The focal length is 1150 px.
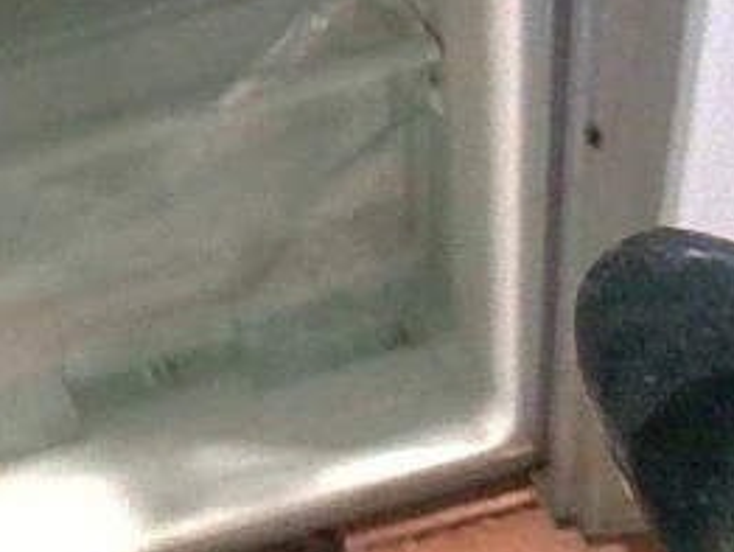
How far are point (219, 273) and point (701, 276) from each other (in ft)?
1.725

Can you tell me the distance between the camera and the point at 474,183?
1.700 ft

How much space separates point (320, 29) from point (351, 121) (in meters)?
0.048

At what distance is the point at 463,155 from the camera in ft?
1.714

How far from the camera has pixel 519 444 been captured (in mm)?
630

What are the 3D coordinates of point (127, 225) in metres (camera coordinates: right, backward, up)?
(-0.121, -0.562, 0.025)

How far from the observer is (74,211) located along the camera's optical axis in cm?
54.4

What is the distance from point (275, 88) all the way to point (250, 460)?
0.227 m

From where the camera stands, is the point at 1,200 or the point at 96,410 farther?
the point at 96,410

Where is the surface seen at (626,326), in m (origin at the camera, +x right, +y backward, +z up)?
(0.021, -0.099, -0.004)

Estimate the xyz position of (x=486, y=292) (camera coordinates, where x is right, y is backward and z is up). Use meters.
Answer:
(0.055, -0.565, -0.008)

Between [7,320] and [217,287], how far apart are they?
114mm

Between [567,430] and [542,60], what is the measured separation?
0.224 meters

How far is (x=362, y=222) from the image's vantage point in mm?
619

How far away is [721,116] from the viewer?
391 millimetres

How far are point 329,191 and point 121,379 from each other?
0.538 feet

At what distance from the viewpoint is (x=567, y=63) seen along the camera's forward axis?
1.388 feet

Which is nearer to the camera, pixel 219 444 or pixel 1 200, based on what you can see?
pixel 1 200

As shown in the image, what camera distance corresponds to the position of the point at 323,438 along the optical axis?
25.85 inches

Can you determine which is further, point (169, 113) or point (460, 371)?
point (460, 371)

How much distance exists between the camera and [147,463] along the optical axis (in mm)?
654
